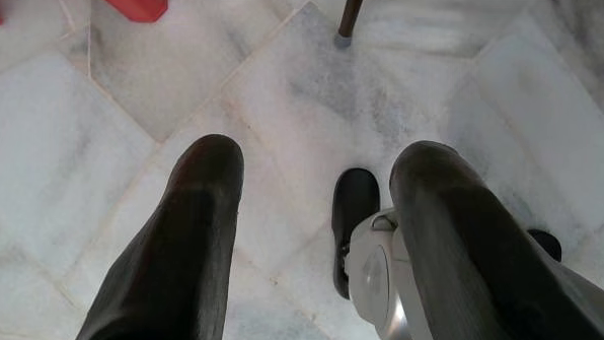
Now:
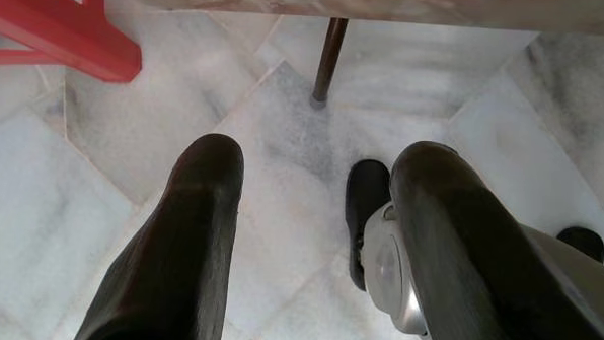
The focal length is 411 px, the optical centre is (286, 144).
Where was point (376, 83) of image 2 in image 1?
[399, 24]
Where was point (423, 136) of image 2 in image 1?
[445, 76]
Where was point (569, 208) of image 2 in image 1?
[592, 148]
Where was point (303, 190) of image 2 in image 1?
[326, 128]
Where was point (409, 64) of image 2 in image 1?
[433, 5]
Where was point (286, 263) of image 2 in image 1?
[308, 201]
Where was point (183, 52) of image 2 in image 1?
out of view
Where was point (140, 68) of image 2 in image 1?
[166, 8]
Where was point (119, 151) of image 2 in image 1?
[142, 89]
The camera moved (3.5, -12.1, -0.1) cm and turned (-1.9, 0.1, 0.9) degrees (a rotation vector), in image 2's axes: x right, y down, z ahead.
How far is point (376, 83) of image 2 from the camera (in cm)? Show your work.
Match in image 1: (399, 24)
Lens distortion: small
Without the rotation = (399, 24) rotated by (1.9, -0.1, -0.9) degrees = (397, 7)
Disparity in y = 7 - 83 = -76 px
Pixels from centre = 7 - 144 = -137 px
Depth = (focal length * move down - pixels from centre * move ahead) / disparity = (411 * (-12.1) - (-137) * (-0.1)) / (-76) = (-4973.1 - 13.7) / (-76) = -4986.8 / (-76) = 65.6 cm
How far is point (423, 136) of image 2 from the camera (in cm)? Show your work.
Match in image 1: (445, 76)
Lens distortion: small
Without the rotation = (445, 76) rotated by (1.9, -0.1, -0.9) degrees = (444, 59)
Disparity in y = 59 - 136 = -77 px
Pixels from centre = 59 - 144 = -85 px
Depth = (focal length * move down - pixels from centre * move ahead) / disparity = (411 * (-12.1) - (-85) * (-0.1)) / (-77) = (-4973.1 - 8.5) / (-77) = -4981.6 / (-77) = 64.7 cm
